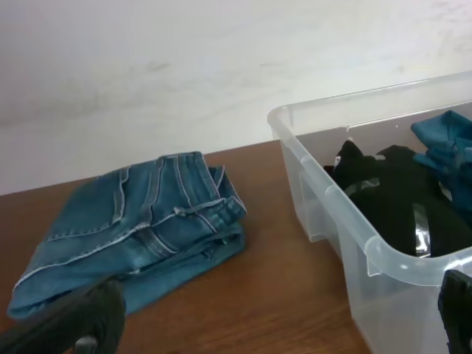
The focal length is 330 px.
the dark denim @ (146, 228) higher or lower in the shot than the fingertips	higher
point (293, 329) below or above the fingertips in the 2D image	below
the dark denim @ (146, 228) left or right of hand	left
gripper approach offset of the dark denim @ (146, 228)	0.201 m
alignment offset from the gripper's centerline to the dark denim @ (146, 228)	0.140 m left, 0.122 m down
